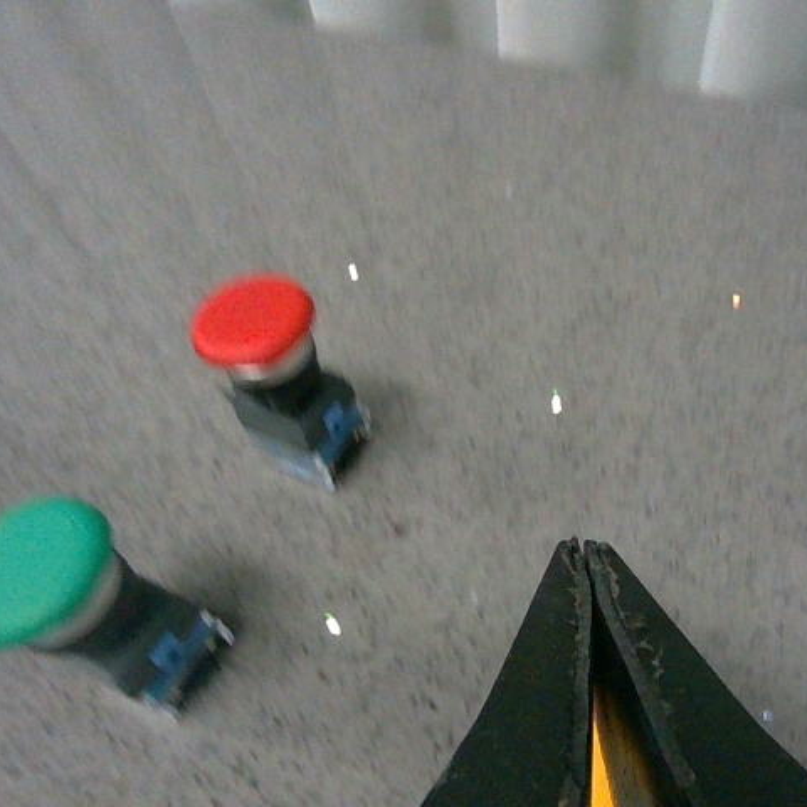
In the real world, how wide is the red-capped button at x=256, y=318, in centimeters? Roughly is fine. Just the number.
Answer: 4
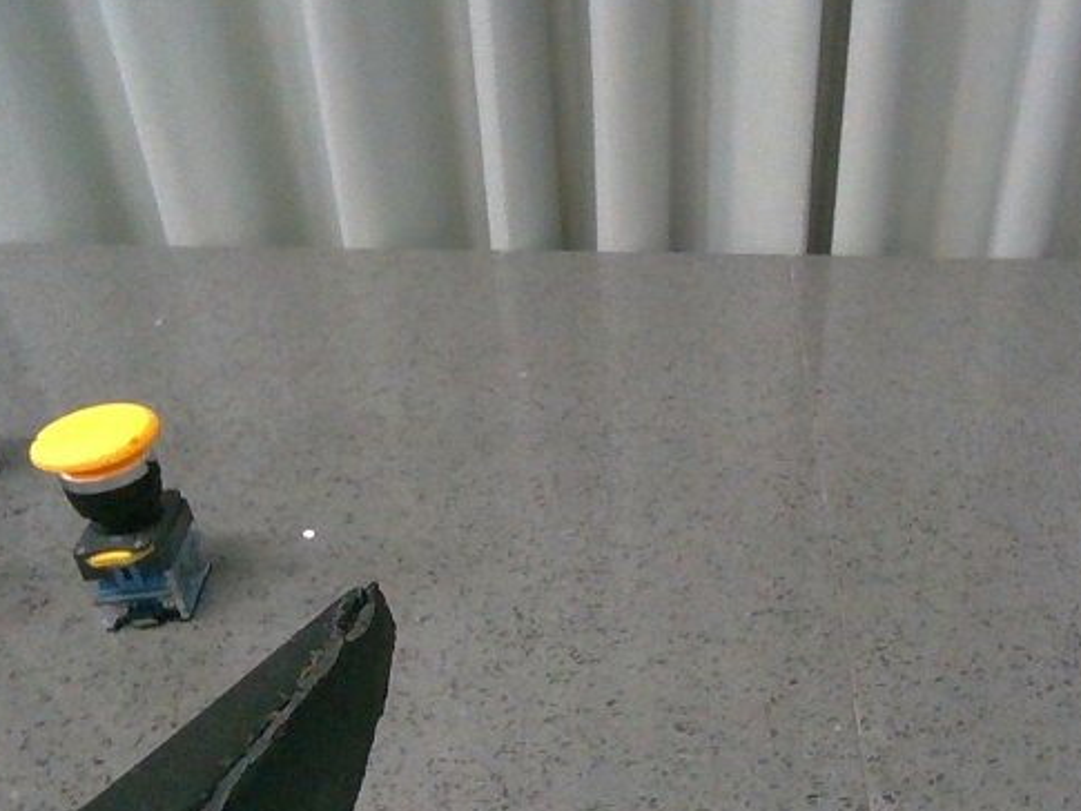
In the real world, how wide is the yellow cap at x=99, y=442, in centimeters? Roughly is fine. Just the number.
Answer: 4
